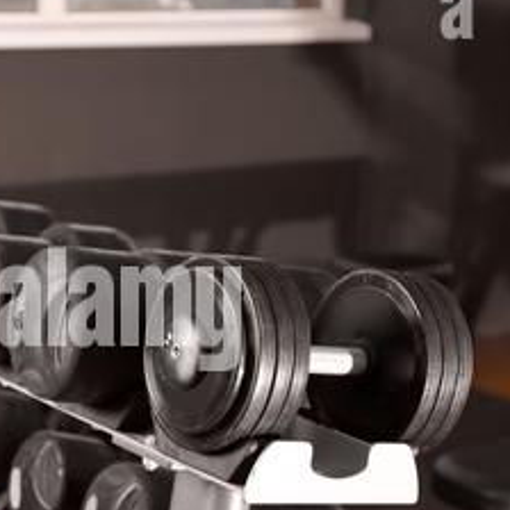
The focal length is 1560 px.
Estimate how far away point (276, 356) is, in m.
1.41
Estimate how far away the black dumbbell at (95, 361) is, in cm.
155.5
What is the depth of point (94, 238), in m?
1.93
